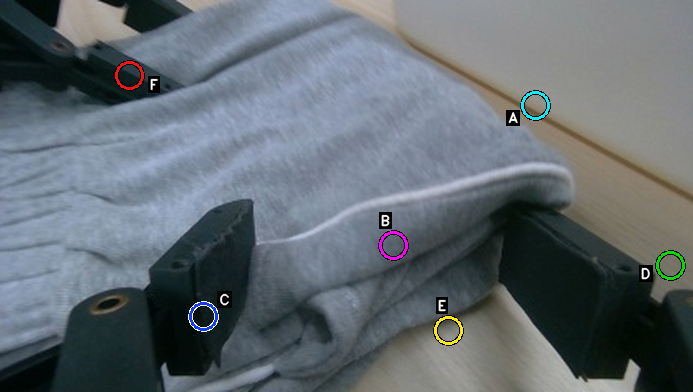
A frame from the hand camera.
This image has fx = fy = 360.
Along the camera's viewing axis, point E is 4 in out.
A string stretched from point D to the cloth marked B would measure 4 in.
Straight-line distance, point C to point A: 6 in.
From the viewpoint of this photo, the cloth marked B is 4 in away.
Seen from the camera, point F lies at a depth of 5 in.
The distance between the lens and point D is 4 in.
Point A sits 6 in from the camera.
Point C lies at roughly 3 in from the camera.
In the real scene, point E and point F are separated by 6 in, point to point.
